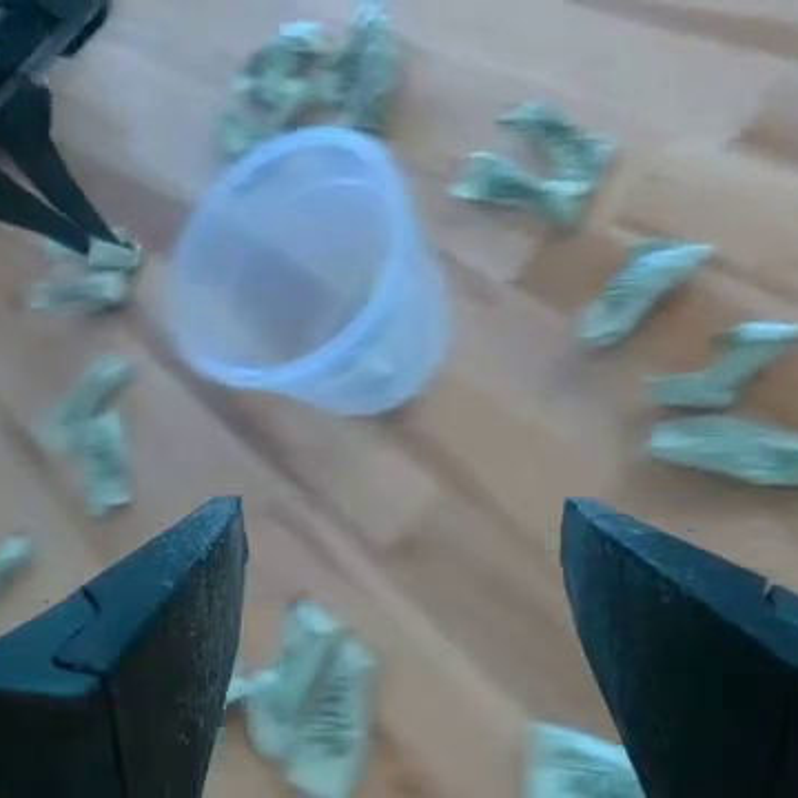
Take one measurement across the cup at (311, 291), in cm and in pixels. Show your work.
Physical size: about 10.3 cm
Edge pixels: (286, 395), (351, 130)
Apparent size = sqrt((351 - 286)^2 + (395 - 130)^2) = 273 px
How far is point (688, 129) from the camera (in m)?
0.298
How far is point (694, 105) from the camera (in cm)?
29.9
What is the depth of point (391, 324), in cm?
25.8
